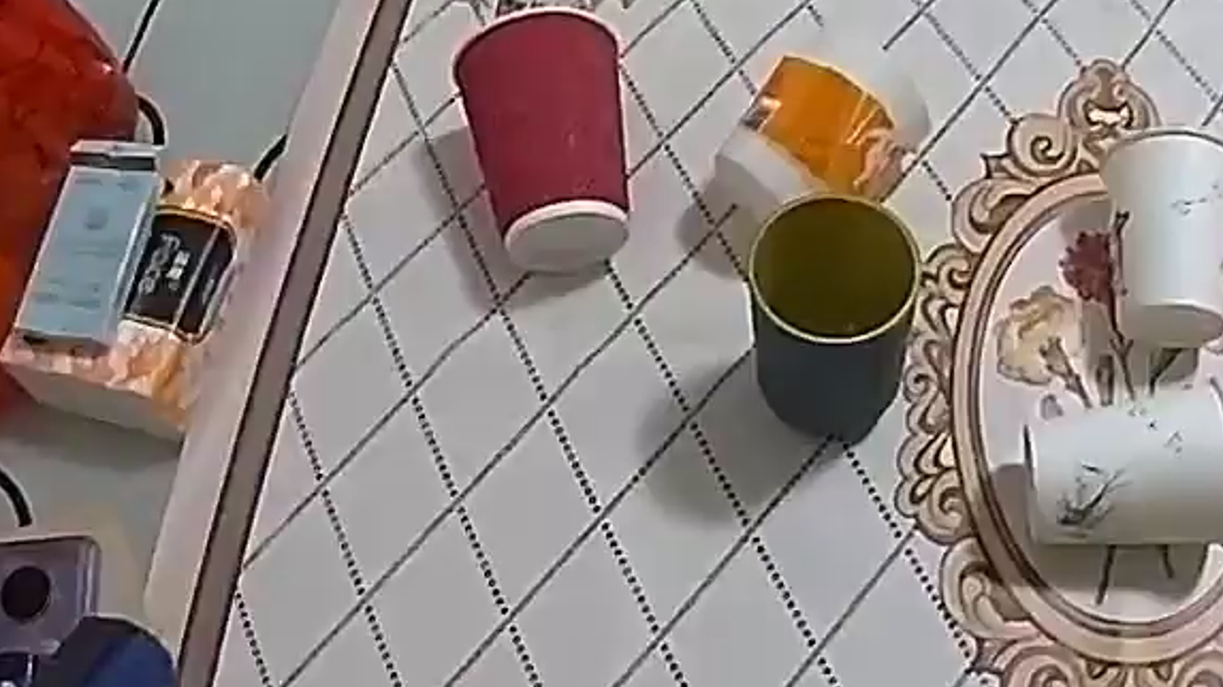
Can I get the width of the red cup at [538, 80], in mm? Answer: 72
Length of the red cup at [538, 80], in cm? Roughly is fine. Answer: 13
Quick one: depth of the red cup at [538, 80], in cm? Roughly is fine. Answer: 63
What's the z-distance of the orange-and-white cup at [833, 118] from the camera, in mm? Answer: 613
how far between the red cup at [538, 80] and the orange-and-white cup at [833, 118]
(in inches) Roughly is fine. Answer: 6
